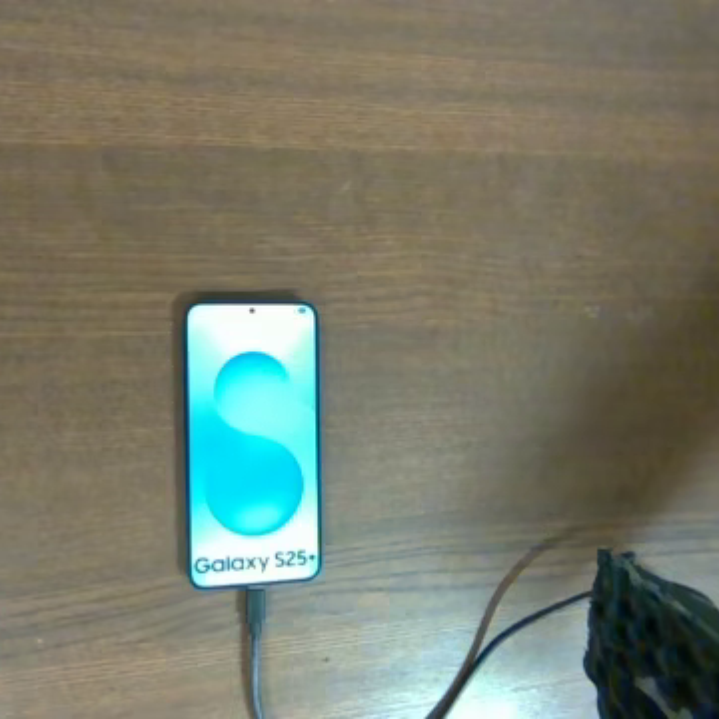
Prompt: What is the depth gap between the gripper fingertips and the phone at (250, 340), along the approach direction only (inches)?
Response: 10.2 inches

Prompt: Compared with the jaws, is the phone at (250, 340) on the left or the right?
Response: left

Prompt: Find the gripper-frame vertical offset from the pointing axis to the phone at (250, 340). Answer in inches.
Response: 3.0 inches down

